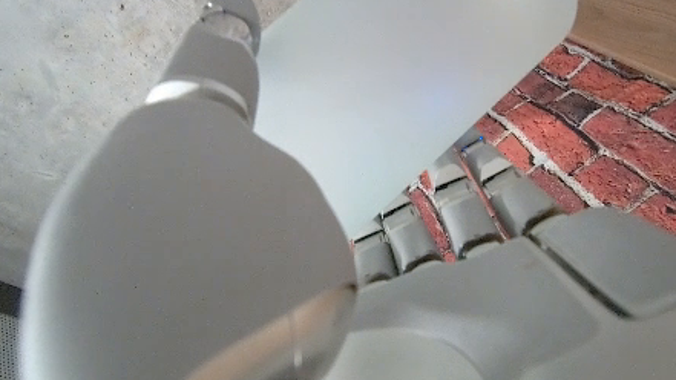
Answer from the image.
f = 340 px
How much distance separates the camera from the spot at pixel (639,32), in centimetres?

46.9 cm.

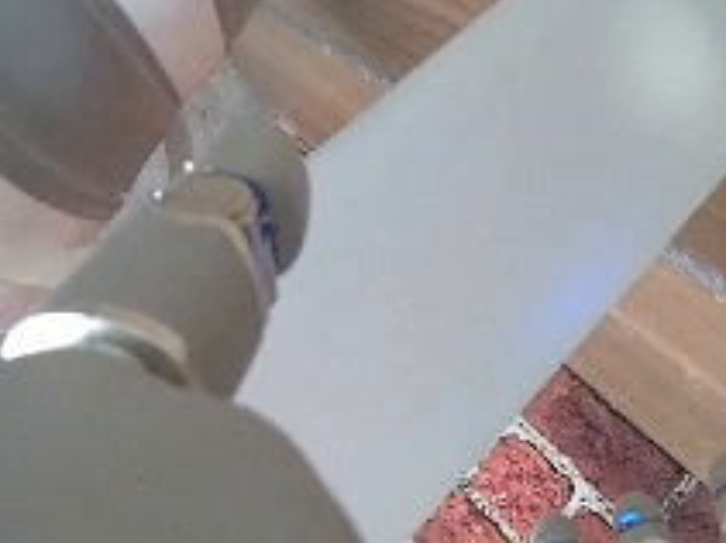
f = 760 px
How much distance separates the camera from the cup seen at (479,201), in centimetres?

16.7 cm.

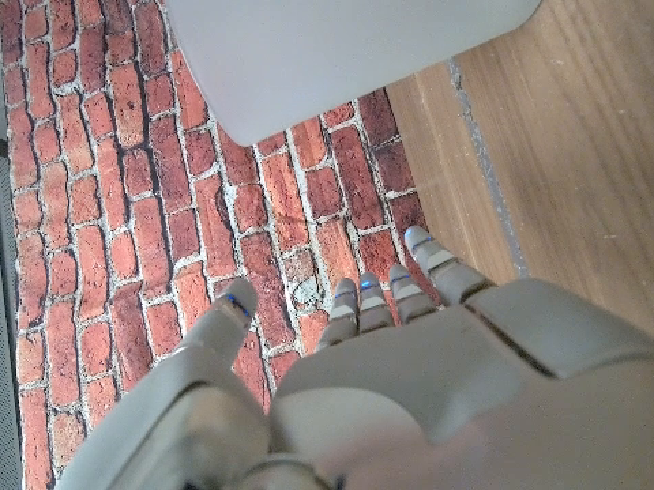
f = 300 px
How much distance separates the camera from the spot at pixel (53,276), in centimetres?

60.9 cm.

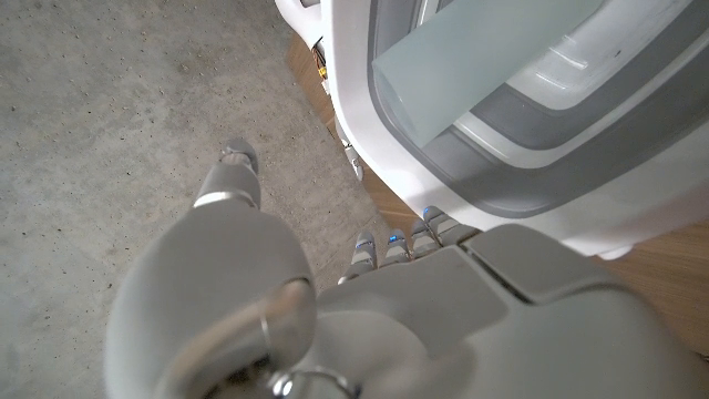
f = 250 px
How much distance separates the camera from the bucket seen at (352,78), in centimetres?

24.3 cm.

